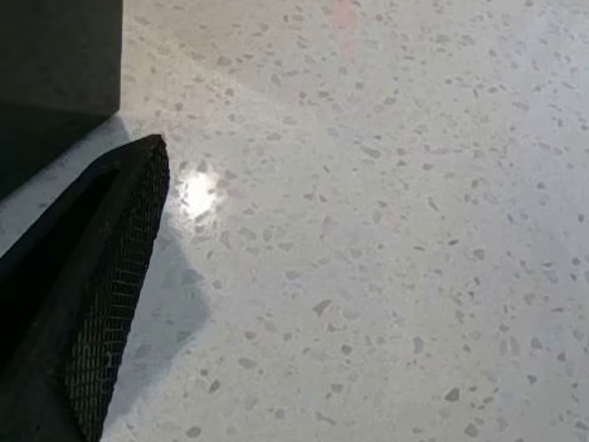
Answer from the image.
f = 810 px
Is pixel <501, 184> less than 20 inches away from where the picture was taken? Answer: yes
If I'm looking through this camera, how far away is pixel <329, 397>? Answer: 7 inches
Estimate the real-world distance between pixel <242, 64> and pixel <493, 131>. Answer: 3 inches
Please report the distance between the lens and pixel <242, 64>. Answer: 9 inches
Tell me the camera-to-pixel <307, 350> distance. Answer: 7 inches
